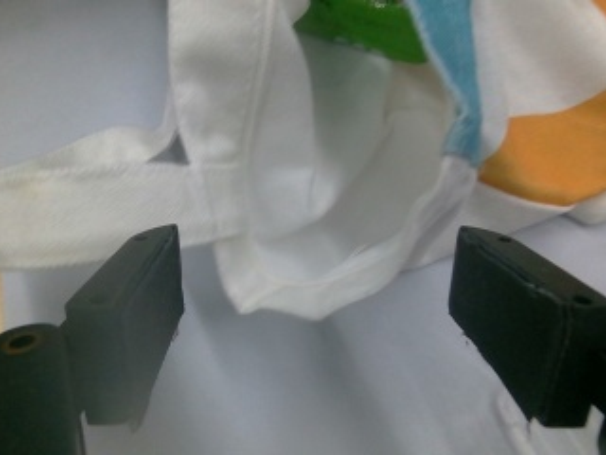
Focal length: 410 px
### Tell me the distance from the viewpoint to point 453,239.
around 0.189m

### Compute the norm of the vector from point 603,264 to point 303,35.
around 0.181m

### Estimate the real-world distance between point 588,190 and point 305,418.
around 0.155m

### If you measured straight from point 453,239 to point 394,205 with a ruler, what would you get?
around 0.031m

### does point 588,190 sit further than 0.09m away from the lens
Yes or no?
yes

### Are the camera and point 271,389 separated by more than 0.07m? Yes or no?
yes

### Is the camera more than 0.072m away from point 305,418? Yes or no?
yes

